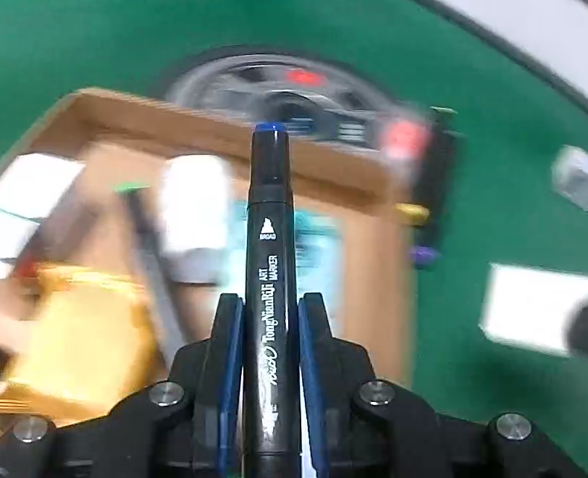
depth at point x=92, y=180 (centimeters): 24.6
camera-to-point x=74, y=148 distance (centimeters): 24.6
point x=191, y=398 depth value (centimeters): 8.0
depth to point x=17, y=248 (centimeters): 16.8
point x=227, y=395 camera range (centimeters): 8.2
